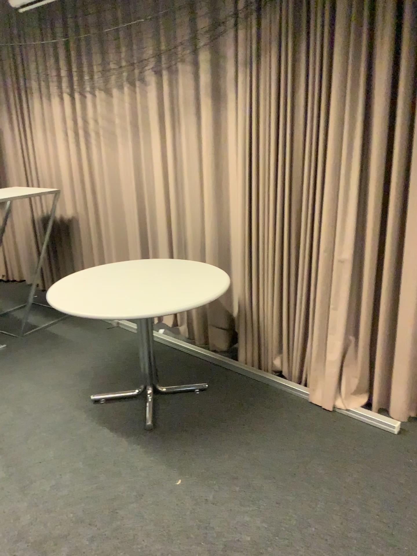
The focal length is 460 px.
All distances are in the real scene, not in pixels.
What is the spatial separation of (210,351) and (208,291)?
3.36 feet

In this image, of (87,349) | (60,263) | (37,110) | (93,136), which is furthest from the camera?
(60,263)

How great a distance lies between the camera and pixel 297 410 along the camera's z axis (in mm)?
2564

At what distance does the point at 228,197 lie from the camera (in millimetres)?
2904

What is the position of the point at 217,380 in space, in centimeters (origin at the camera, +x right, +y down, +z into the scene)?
(6, 69, 293)

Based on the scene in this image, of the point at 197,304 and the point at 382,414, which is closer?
the point at 197,304

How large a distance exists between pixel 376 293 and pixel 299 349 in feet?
1.97

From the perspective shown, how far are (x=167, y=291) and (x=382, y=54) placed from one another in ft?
4.93

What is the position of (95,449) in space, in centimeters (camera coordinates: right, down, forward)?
(-56, 89, 231)

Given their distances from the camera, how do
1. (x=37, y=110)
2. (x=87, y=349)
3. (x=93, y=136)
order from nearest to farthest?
1. (x=87, y=349)
2. (x=93, y=136)
3. (x=37, y=110)

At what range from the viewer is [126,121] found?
3336 mm

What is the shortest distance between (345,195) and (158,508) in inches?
66.5

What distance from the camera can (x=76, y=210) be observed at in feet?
13.3

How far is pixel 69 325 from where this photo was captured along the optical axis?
149 inches

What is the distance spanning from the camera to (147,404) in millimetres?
2469

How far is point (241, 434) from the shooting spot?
239cm

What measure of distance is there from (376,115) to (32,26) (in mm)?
3064

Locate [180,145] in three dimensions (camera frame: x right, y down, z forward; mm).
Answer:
(-179, -829, 3033)

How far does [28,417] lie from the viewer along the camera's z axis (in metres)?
2.60

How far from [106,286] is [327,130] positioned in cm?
140

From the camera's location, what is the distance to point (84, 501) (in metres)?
1.98

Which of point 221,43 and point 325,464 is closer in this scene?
point 325,464

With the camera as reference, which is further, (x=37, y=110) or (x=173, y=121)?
(x=37, y=110)
